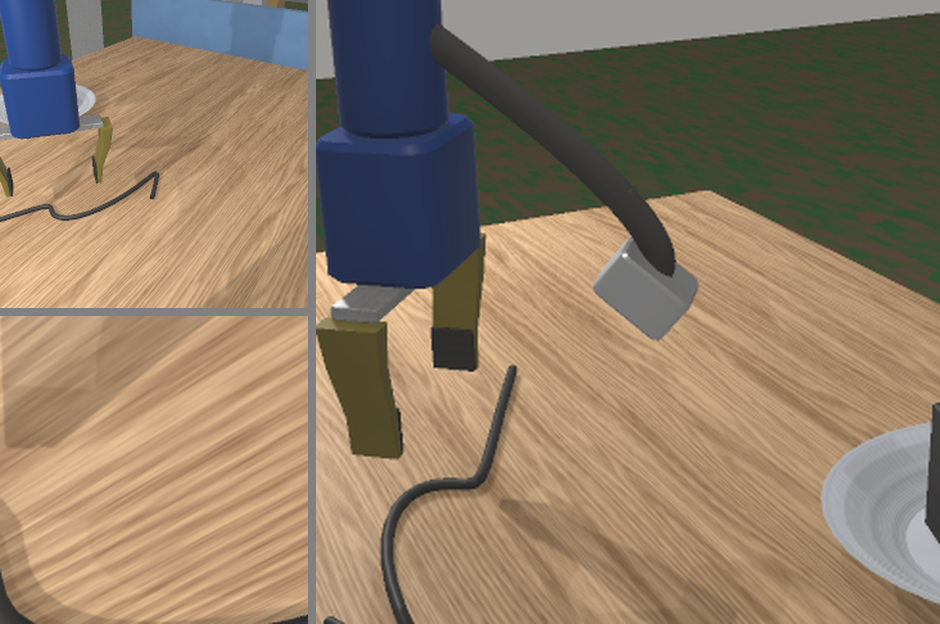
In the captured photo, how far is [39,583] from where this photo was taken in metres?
0.144

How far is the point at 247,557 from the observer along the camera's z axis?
143 millimetres

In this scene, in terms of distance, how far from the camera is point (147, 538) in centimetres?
13.9

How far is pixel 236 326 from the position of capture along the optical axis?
119mm

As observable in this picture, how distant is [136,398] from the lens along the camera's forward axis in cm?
12.4

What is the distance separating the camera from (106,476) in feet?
0.432
